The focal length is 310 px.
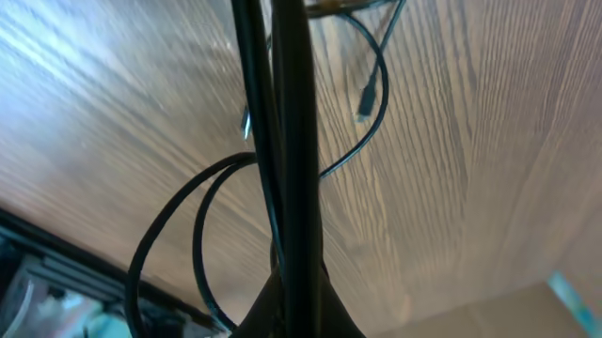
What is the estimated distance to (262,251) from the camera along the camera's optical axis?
1.488ft

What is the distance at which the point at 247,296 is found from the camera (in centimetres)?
55.2

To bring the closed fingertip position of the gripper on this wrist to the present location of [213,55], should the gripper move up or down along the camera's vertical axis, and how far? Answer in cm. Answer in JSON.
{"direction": "up", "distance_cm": 12.4}

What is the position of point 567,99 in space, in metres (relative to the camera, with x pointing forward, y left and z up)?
(0.348, -0.306, 0.080)

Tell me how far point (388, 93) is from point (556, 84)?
0.645 ft

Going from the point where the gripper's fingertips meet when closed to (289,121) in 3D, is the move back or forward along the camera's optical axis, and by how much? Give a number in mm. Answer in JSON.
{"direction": "back", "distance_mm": 37}

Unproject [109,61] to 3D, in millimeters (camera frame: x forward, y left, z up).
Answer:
(229, 145, 82)

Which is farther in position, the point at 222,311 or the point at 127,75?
the point at 222,311

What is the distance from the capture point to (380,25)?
0.812 feet

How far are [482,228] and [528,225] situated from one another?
10.6 cm

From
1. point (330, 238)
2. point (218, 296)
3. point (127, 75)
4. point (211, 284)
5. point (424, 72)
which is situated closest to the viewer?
point (127, 75)

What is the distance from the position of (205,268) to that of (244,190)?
7.23 inches

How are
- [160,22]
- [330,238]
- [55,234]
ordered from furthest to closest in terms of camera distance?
[330,238]
[55,234]
[160,22]

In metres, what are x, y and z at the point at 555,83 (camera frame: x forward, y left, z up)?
(0.327, -0.274, 0.094)

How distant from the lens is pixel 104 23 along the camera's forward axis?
8.28 inches

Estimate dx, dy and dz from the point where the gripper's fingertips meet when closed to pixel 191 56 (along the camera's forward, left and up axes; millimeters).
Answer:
(143, 86, 122)

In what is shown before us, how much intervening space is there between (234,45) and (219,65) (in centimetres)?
2.1

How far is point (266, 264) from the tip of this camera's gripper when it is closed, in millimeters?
410

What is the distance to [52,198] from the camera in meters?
0.311

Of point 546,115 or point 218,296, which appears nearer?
point 546,115

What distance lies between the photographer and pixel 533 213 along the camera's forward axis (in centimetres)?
52.9

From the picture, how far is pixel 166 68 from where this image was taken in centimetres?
24.0

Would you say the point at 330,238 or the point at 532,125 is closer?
the point at 532,125

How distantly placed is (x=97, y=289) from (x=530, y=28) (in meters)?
0.582

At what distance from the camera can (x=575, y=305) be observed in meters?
0.752

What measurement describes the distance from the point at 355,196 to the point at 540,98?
0.237m

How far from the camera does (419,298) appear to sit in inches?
28.63
